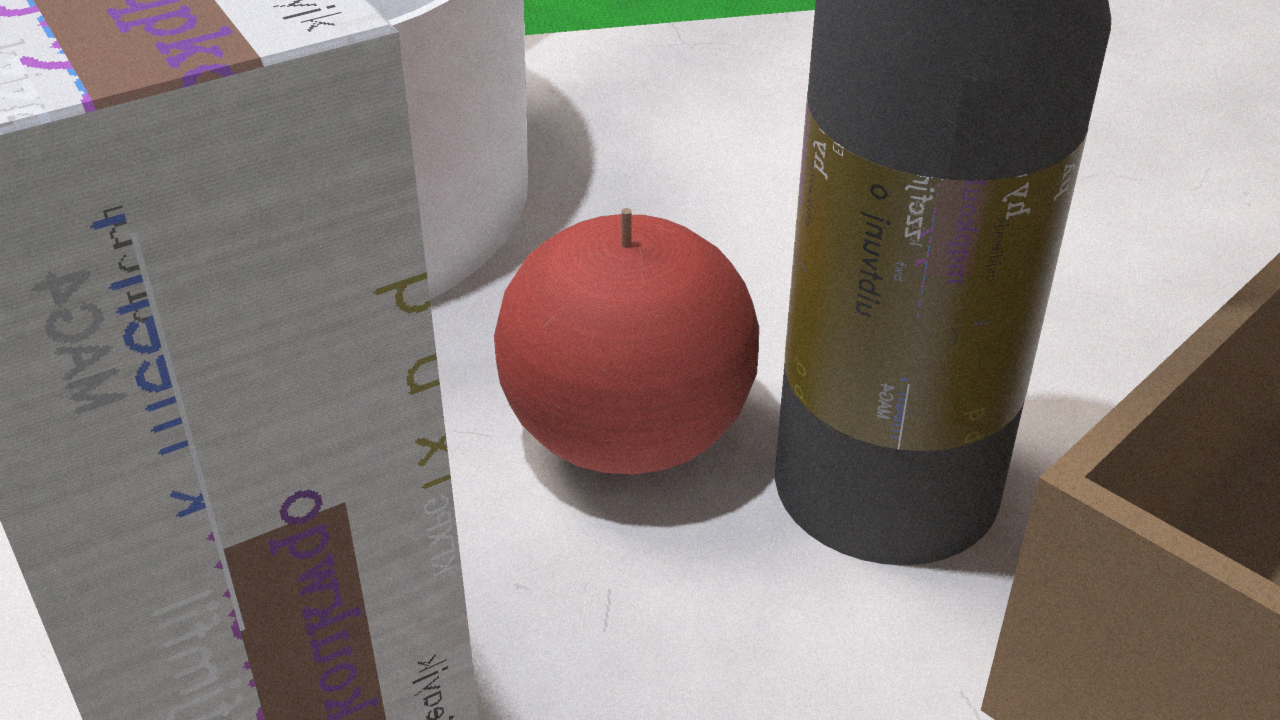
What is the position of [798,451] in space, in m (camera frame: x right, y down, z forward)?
(0.040, 0.023, 0.361)

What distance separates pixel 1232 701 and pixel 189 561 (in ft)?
0.636

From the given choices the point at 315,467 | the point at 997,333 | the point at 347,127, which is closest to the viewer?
the point at 347,127

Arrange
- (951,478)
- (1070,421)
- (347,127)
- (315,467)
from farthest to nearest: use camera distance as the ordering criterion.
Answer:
(1070,421) > (951,478) > (315,467) > (347,127)

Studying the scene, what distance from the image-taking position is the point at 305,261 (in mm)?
178

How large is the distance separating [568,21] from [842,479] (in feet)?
6.195

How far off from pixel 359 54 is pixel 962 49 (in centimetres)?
14.5

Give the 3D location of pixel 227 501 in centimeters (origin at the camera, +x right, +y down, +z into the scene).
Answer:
(-5.5, 1.9, 19.4)

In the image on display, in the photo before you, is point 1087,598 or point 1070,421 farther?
point 1070,421

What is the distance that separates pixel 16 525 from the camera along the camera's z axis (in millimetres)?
178

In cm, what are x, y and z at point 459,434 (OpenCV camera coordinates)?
(-5.0, 2.1, 40.1)

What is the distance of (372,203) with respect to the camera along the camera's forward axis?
178 mm

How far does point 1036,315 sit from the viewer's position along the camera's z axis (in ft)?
1.070

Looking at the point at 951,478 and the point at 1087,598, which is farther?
the point at 951,478

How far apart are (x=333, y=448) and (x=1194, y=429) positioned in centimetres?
21.5

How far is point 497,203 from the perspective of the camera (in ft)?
1.496

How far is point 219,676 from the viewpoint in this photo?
8.34 inches

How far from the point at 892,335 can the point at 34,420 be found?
195 mm

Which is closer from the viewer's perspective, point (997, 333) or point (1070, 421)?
point (997, 333)

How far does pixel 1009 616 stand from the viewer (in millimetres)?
308

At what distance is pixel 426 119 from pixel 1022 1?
0.190 m

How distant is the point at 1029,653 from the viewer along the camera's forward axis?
309 millimetres

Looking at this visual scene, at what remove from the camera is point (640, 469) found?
0.369 m
